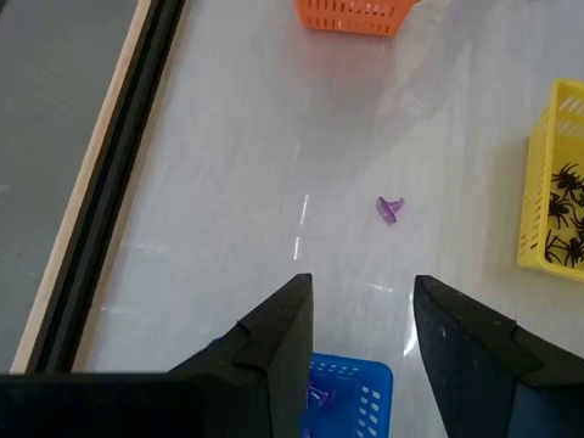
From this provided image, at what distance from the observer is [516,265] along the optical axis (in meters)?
0.298

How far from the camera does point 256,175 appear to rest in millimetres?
333

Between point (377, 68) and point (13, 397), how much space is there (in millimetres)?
370

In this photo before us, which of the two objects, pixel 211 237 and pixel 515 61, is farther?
pixel 515 61

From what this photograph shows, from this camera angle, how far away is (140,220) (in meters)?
0.327

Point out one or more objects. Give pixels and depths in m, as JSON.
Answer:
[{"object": "blue basket", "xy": [355, 388], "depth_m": 0.274}, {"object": "purple trinket", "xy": [319, 398], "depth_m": 0.275}]

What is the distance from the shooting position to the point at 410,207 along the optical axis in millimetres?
317

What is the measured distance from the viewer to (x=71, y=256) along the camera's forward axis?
310 millimetres

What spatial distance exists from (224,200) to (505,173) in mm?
239

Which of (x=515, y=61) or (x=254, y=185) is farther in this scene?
(x=515, y=61)

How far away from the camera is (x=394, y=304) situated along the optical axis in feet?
0.971

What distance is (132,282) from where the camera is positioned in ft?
1.026

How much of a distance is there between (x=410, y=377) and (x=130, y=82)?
1.092ft

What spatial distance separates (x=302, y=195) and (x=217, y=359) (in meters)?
0.267

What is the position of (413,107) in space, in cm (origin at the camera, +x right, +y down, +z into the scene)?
(10.8, -9.9, 34.4)

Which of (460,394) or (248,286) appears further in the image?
(248,286)

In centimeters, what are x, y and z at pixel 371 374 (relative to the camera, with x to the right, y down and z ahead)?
(5.0, 9.6, 23.9)

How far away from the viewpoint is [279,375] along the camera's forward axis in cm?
6.5
